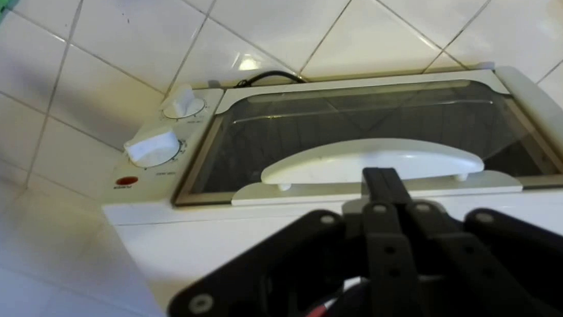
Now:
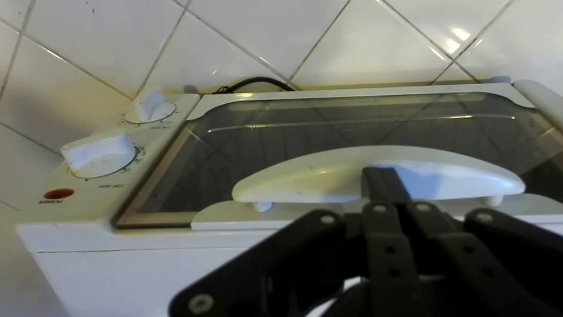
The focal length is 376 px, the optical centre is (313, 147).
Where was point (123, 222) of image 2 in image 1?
[180, 201]
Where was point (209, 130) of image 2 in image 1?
[234, 121]
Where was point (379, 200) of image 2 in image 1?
on the gripper
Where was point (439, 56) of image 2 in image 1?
[430, 47]
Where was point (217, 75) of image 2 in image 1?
[235, 69]
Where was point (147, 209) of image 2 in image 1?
[195, 190]
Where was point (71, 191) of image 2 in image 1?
[136, 179]
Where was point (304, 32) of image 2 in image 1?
[310, 31]
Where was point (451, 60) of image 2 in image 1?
[441, 50]
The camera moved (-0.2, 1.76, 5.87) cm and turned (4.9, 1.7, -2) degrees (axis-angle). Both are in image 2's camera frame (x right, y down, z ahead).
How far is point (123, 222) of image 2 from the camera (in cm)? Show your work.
Same point in image 1: (180, 201)
Lens distortion: small
Without the rotation = (180, 201) rotated by (-4.9, -1.7, 2) degrees = (163, 230)
Shift in x = 163 - 123 = 40 px
Pixels from centre = 163 - 313 = -150 px
Depth = (focal length * move right - pixels from centre * move ahead) / shift = (376 * (-0.2) - (-150) * 5.87) / 40 = (-75.2 - (-880.5)) / 40 = 805.3 / 40 = 20.1 cm
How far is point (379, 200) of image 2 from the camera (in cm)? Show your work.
Same point in image 1: it moves with the camera, so can't triangulate
Depth ≈ 13.5 cm
